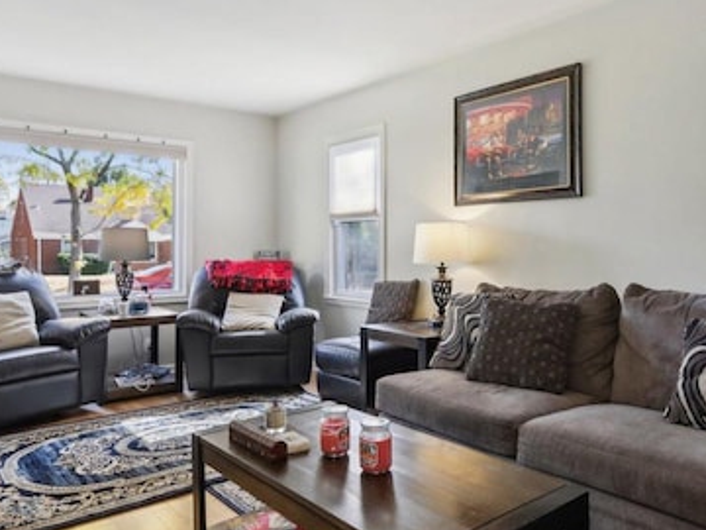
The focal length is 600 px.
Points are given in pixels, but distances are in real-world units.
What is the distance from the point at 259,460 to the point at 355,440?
1.07 feet

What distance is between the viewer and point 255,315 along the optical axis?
4690mm

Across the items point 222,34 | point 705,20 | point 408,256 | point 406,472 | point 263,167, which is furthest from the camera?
point 263,167

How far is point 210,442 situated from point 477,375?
128 cm

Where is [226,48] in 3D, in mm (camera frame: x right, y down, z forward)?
(-798, -1387, 3885)

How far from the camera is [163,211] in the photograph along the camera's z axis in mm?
5393

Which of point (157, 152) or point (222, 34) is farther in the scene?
point (157, 152)

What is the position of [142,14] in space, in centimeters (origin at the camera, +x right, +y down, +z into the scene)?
(-115, -137, 336)

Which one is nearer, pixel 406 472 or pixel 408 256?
pixel 406 472

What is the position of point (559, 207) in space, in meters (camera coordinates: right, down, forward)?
(1.17, -0.33, 3.33)

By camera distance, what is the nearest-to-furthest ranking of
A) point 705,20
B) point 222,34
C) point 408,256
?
point 705,20
point 222,34
point 408,256

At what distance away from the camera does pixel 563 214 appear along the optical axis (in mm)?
3314

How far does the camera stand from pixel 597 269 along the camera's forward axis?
316 cm

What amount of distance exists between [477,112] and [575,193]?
35.5 inches

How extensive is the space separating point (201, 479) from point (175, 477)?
2.70 ft

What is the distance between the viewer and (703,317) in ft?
7.61

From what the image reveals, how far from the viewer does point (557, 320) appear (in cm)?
274

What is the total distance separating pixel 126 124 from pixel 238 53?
1.56m

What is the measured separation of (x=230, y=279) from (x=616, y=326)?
3.05 metres

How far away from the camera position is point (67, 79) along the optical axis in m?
4.67

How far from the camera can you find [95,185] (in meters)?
5.07

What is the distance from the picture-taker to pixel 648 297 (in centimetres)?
258

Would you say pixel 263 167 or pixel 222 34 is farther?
pixel 263 167
